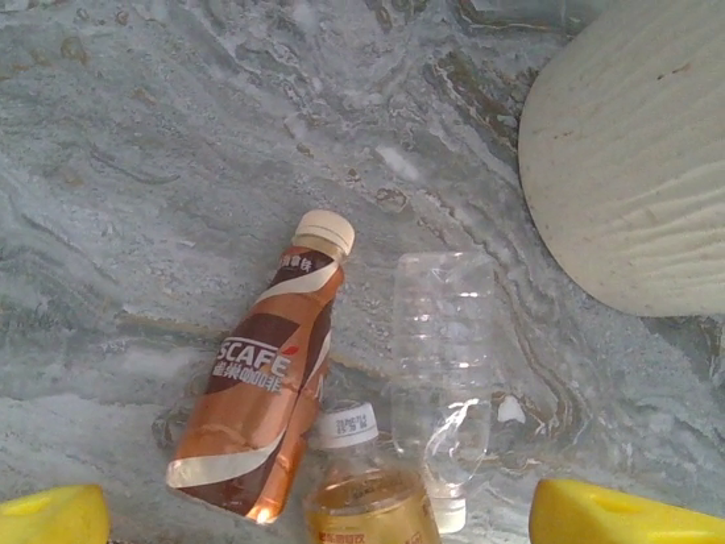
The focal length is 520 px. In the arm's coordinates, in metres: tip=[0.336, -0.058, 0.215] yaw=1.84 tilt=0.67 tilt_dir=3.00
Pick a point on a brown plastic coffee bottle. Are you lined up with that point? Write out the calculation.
Brown plastic coffee bottle: pixel (243, 444)
Spot straight below the gripper: (219, 444)
Gap right in the picture ≈ 0.009 m
Gap up in the picture ≈ 0.000 m
Picture right, in the arm's axes = (cos(yaw), sin(yaw)) = (cos(1.84), sin(1.84)) = (-0.266, 0.964)
Picture up, in the arm's axes = (-sin(yaw), cos(yaw)) = (-0.964, -0.266)
Move = gap right × picture right + gap up × picture up = 0.009 × (-0.266, 0.964) + 0.000 × (-0.964, -0.266) = (-0.002, 0.009) m
Target = tip + move = (0.336, -0.058) + (-0.002, 0.009) = (0.334, -0.049) m
Distance to move = √((-0.002)² + 0.009²) = 0.009 m
Lined up (within 0.02 m)? 0.009 < 0.02, so yes
